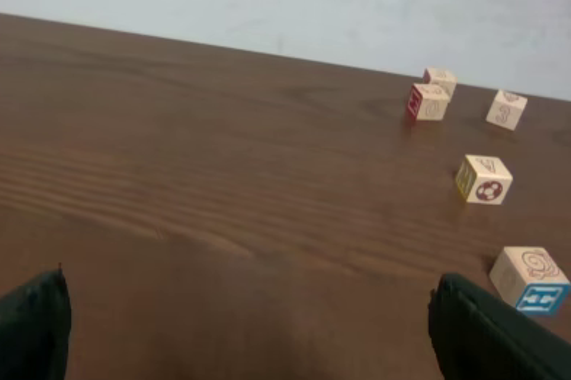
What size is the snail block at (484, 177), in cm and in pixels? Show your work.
Real size ≈ 3.7 cm
Opposite edges: (482, 202), (486, 157)
Apparent size = √((486 − 482)² + (202 − 157)²) = 45 px
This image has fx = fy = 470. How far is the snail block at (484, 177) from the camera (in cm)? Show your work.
Depth = focal length × real size ÷ apparent size = 470 × 3.7 ÷ 45 = 38.6 cm
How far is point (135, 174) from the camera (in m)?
0.382
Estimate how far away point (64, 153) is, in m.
0.397
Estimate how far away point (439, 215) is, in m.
0.377
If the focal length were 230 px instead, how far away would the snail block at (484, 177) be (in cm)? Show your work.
Depth = focal length × real size ÷ apparent size = 230 × 3.7 ÷ 45 = 18.9 cm
